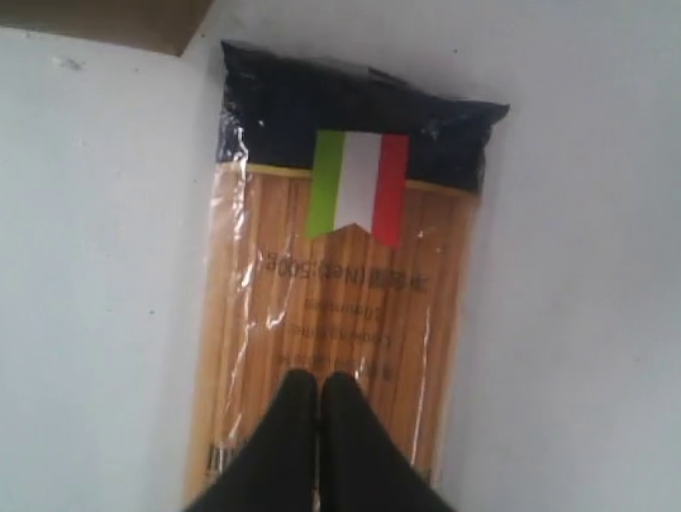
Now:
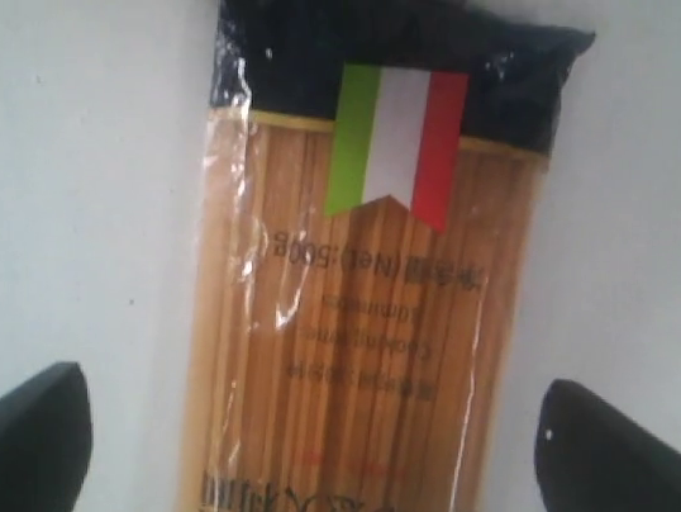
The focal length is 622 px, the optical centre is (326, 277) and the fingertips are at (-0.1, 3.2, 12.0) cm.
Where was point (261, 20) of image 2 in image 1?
[254, 100]
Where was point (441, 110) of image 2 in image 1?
[390, 161]
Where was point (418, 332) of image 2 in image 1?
[381, 327]
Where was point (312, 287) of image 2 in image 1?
[296, 293]
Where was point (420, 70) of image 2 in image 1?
[374, 133]
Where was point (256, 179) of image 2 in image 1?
[252, 213]
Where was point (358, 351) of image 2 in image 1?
[334, 342]
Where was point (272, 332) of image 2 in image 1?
[265, 330]
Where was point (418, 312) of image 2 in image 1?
[380, 311]
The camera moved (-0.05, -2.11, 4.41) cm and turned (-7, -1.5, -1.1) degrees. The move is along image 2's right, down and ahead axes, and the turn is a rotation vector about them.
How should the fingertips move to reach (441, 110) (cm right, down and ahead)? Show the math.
Same point in image 1: (390, 161)
Lens distortion: small
With the camera's turn undone = (390, 161) rotated by (7, 1.5, 1.1) degrees = (412, 81)
Shift in x = 412 − 441 = -29 px
Pixels from centre = 412 − 326 = 86 px
Depth = (focal length × move right − pixels from centre × move ahead) / shift = (622 × (-0.05) − 86 × 4.41) / (-29) = (-31.1 − 379.26) / (-29) = -410.36 / (-29) = 14.2 cm
Right of the camera = (x − centre x) × depth / focal length = (441 − 326) × 14.2 / 622 = 2.6 cm
Down from the camera = (y − centre y) × depth / focal length = (110 − 277) × 14.2 / 622 = -3.8 cm
From the fingertips = (right, down, depth) − fingertips = (2.6, -3.8, 14.2) − (-0.1, 3.2, 12.0) = (2.7, -7.0, 2.2) cm
Between the fingers? no
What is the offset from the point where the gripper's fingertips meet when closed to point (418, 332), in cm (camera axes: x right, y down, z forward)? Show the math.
Same point in image 1: (381, 327)
Lens distortion: small
With the camera's turn undone = (381, 327) rotated by (7, 1.5, 1.1) degrees = (397, 252)
Shift in y = 252 − 332 = -80 px
Pixels from centre = 252 − 277 = -25 px
Depth = (focal length × move down − pixels from centre × move ahead) / shift = (622 × (-2.11) − (-25) × 4.41) / (-80) = (-1312.42 − (-110.25)) / (-80) = -1202.17 / (-80) = 15.0 cm
Right of the camera = (x − centre x) × depth / focal length = (418 − 326) × 15.0 / 622 = 2.2 cm
Down from the camera = (y − centre y) × depth / focal length = (332 − 277) × 15.0 / 622 = 1.3 cm
From the fingertips = (right, down, depth) − fingertips = (2.2, 1.3, 15.0) − (-0.1, 3.2, 12.0) = (2.3, -1.9, 3.0) cm
Between the fingers? no
